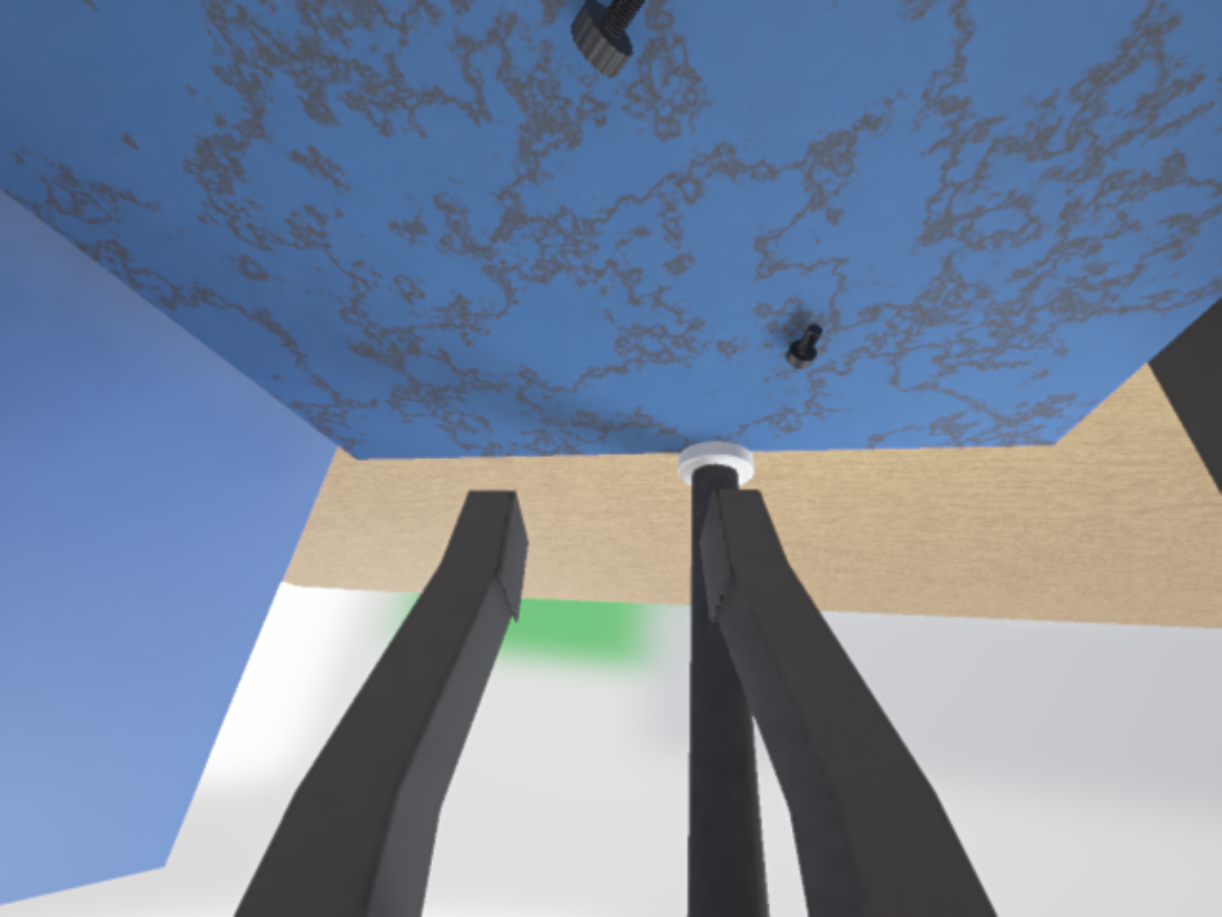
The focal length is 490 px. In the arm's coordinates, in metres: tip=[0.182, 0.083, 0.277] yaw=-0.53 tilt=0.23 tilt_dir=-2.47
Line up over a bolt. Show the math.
Bolt: at (606, 33)
Spot straight below the gripper: (659, 14)
Offset right in the image ≈ -0.023 m
Offset up in the image ≈ 0.000 m
Image right, in the arm's axes = (cos(yaw), sin(yaw)) = (cos(-0.53), sin(-0.53)) = (0.863, -0.506)
Image up, in the arm's axes = (-sin(yaw), cos(yaw)) = (0.506, 0.863)
Move = offset right * image right + offset up * image up = -0.023 * (0.863, -0.506) + 0.000 * (0.506, 0.863) = (-0.020, 0.012) m
Goal = tip + move = (0.182, 0.083) + (-0.020, 0.012) = (0.162, 0.095) m
Length of the move = sqrt((-0.020)^2 + 0.012^2) = 0.023 m
Lined up already (within 0.02 m)? 0.023 >= 0.02, so no
